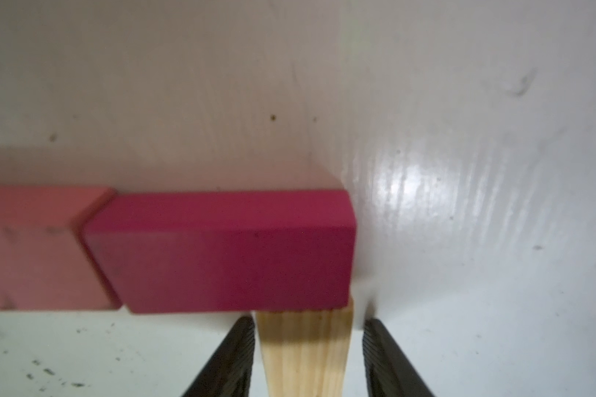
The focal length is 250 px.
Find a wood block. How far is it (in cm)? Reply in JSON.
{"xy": [304, 357], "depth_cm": 8.1}
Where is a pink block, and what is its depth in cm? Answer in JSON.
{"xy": [23, 247], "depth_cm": 5.3}
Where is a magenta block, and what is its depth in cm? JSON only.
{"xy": [226, 251], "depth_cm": 5.6}
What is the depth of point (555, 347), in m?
0.112
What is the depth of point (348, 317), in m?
0.073
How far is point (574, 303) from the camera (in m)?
0.095
